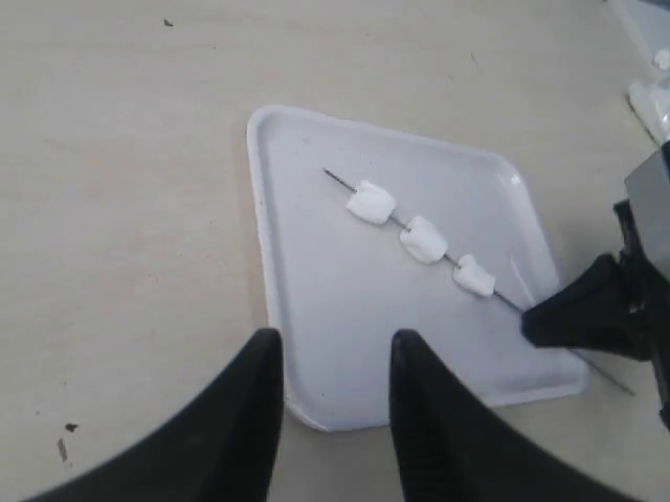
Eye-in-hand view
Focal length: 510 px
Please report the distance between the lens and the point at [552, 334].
34.5cm
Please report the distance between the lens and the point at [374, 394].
28.0cm
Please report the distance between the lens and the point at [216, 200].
28.1cm
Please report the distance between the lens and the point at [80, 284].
22.5cm
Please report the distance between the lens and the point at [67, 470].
19.5cm
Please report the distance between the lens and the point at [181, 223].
26.4cm
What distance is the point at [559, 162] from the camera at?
51.3cm
